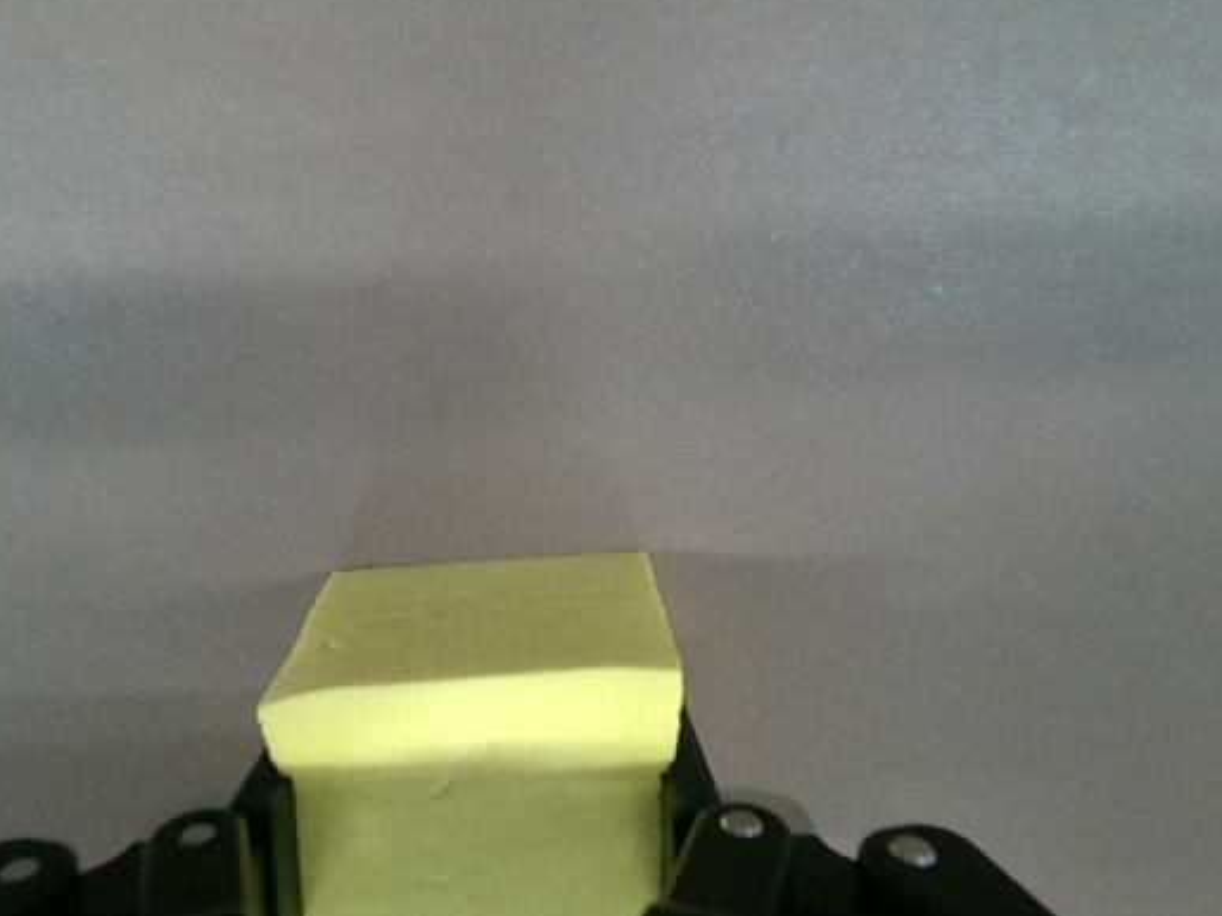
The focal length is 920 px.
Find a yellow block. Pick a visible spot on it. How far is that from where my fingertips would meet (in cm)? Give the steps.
Where the fingertips would meet: pixel (488, 739), depth ~ 16.4 cm
Yellow block: pixel (473, 720), depth ~ 12.7 cm
Forward = object depth - fingertip depth = 12.7 - 16.4 = -3.7 cm
Right of the fingertips ~ 0.0 cm
Down from the fingertips ~ -1.6 cm
Straight-line distance = sqrt(forward**2 + right**2 + down**2) = sqrt((-3.7)**2 + 0.0**2 + (-1.6)**2) = 4.0 cm
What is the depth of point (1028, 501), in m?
0.182
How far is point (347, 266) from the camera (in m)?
0.173
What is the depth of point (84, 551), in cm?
18.2
